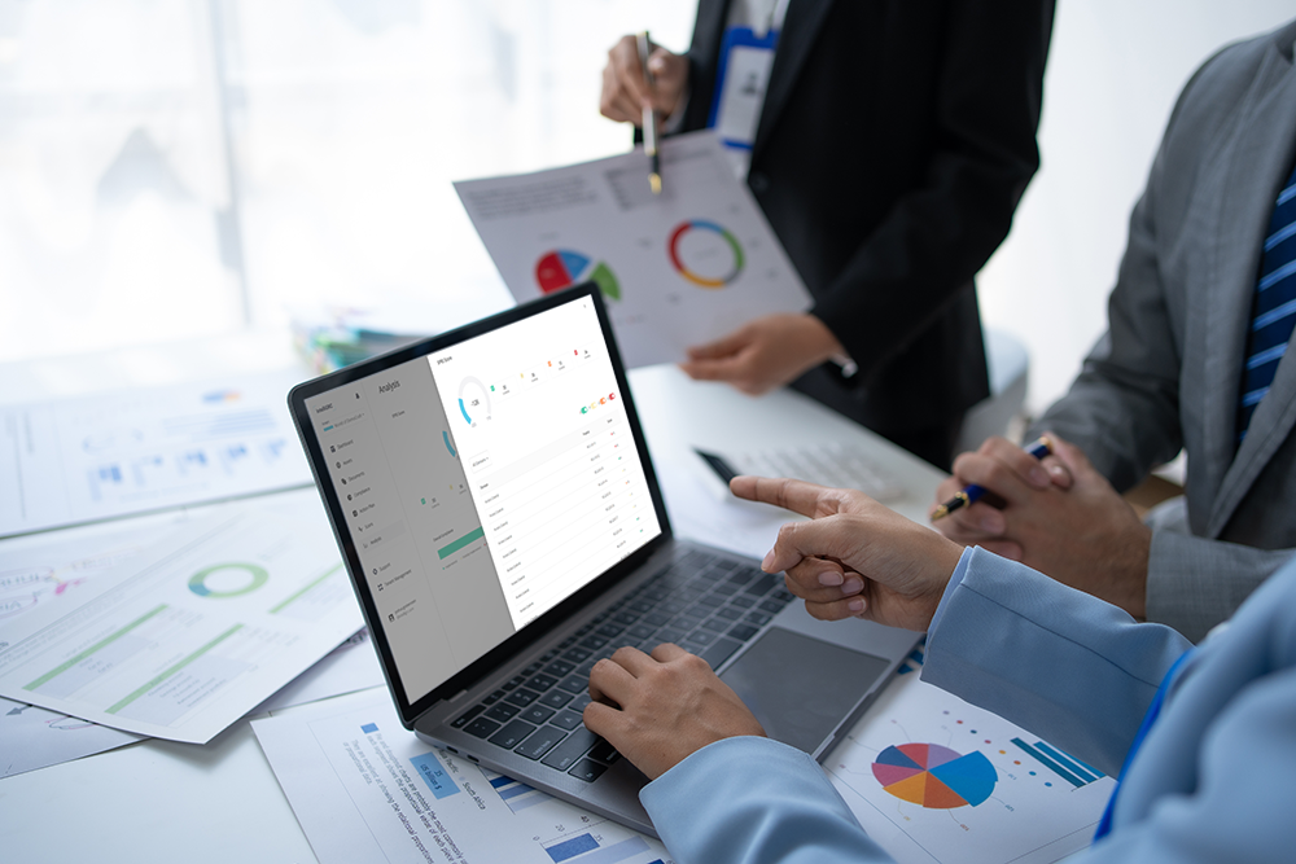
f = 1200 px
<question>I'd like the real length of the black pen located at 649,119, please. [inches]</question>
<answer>5 inches</answer>
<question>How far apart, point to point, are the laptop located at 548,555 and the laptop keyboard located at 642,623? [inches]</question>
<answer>3 inches</answer>
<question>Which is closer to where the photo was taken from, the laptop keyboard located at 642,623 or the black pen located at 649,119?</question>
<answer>The laptop keyboard</answer>
